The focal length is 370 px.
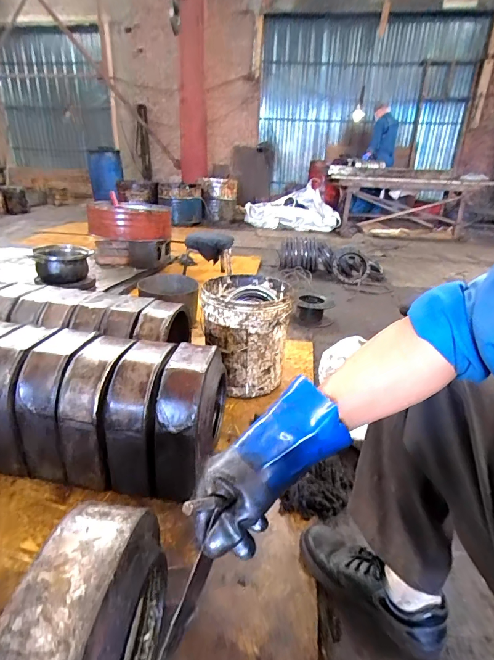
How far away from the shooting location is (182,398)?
777mm

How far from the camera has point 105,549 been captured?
423 mm

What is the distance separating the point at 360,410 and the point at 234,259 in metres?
2.58

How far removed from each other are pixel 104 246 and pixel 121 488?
2028mm

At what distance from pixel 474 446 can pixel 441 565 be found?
0.23 metres

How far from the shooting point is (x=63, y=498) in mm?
835

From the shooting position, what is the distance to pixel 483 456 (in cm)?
47.1

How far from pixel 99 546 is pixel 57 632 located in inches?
3.36

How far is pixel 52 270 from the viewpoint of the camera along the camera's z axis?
1.64m

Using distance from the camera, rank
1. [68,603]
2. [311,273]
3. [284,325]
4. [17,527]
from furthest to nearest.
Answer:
[311,273]
[284,325]
[17,527]
[68,603]

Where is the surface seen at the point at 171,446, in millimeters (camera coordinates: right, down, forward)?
(-163, 252, 796)

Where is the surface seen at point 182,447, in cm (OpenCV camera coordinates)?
(-13.7, 24.7, 77.6)

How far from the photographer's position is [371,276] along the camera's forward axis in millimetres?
2639

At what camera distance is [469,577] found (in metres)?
0.72

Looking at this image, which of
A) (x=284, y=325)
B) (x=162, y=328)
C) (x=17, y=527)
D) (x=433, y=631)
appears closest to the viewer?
(x=433, y=631)

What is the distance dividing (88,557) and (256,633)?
1.267 feet

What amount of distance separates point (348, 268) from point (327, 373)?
1.91m

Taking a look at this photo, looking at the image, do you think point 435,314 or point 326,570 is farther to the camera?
point 326,570

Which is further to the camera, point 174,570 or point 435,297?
point 174,570

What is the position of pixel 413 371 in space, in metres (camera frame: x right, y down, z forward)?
(0.186, 0.046, 0.410)

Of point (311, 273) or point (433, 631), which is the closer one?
point (433, 631)

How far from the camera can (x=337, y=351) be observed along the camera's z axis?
1148mm

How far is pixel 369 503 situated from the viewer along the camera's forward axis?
2.159 ft
